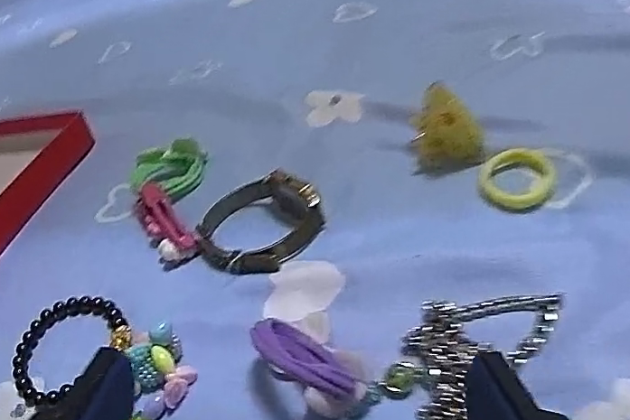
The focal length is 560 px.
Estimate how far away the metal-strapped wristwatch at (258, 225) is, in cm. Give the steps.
Real size ≈ 6.2 cm
Opposite edges: (211, 264), (310, 185)
Apparent size = √((310 − 211)² + (264 − 185)²) = 127 px
Distance = focal length × real size / apparent size = 560 × 6.2 / 127 = 27.3 cm
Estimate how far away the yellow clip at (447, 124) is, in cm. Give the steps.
Real size ≈ 4.2 cm
Opposite edges: (446, 89), (449, 167)
Apparent size = √((449 − 446)² + (167 − 89)²) = 78 px
Distance = focal length × real size / apparent size = 560 × 4.2 / 78 = 30.2 cm
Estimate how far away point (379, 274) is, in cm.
23.7
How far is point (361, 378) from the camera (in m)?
0.188
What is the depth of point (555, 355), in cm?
18.2
